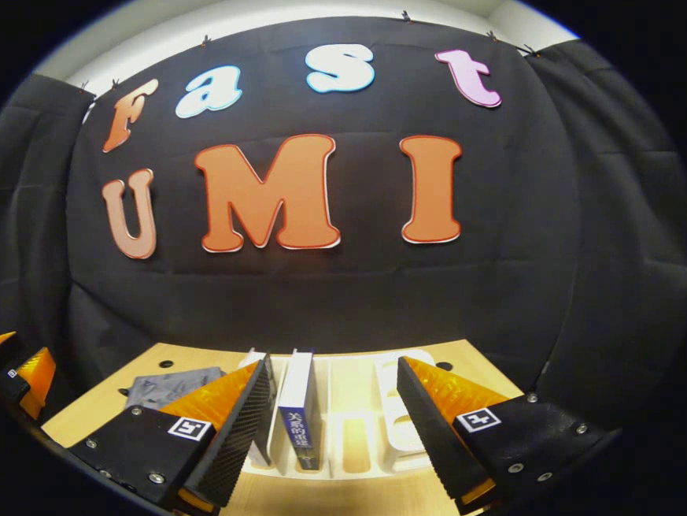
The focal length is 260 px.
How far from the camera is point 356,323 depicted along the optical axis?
708 millimetres

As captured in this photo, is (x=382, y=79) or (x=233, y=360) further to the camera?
(x=233, y=360)

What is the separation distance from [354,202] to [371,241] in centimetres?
11.7

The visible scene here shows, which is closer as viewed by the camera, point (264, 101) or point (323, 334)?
point (264, 101)

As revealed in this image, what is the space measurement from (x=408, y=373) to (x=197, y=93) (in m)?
0.800

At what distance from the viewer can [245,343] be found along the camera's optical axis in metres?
0.719

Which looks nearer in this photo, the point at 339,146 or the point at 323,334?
the point at 339,146

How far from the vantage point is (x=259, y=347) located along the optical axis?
0.724 meters

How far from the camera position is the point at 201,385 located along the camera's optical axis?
1.529 feet

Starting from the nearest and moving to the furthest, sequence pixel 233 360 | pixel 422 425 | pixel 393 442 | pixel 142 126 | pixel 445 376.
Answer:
pixel 422 425
pixel 445 376
pixel 393 442
pixel 142 126
pixel 233 360

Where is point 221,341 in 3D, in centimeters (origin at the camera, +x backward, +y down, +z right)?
(-71.1, 31.1, -39.2)

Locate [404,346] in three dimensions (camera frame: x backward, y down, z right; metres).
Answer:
(-0.753, 0.320, 0.202)

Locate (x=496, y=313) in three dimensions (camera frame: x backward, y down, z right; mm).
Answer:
(-739, 216, 535)

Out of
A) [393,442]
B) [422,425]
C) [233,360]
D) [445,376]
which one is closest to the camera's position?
[422,425]

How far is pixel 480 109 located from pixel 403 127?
27.8 centimetres

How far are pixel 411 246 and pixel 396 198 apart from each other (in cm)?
14.6

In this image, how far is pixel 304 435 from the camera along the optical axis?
25.0 cm

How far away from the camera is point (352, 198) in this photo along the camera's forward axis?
0.587m

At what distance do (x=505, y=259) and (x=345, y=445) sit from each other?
27.92 inches

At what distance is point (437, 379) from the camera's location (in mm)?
109

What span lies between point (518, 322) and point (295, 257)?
2.697ft

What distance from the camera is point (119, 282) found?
1.907 ft

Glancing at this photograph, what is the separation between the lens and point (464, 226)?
633 millimetres
